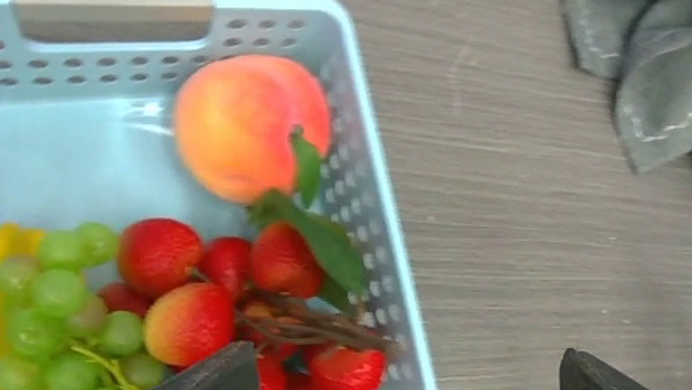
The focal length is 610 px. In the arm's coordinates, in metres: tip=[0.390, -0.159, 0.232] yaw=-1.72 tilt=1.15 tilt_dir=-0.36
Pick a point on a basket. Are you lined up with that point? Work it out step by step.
Basket: pixel (45, 134)
Where the gripper would land if it went straight down: (272, 386)
Gap right in the picture ~ -0.113 m
Gap up in the picture ~ 0.127 m
Picture right, in the arm's axes = (cos(yaw), sin(yaw)) = (cos(-1.72), sin(-1.72)) = (-0.149, -0.989)
Picture up, in the arm's axes = (-sin(yaw), cos(yaw)) = (0.989, -0.149)
Move = gap right * picture right + gap up * picture up = -0.113 * (-0.149, -0.989) + 0.127 * (0.989, -0.149) = (0.142, 0.093) m
Goal = tip + move = (0.390, -0.159) + (0.142, 0.093) = (0.532, -0.066) m
Length of the move = sqrt(0.142**2 + 0.093**2) = 0.170 m
Lined up (within 0.02 m)? 0.170 >= 0.02, so no
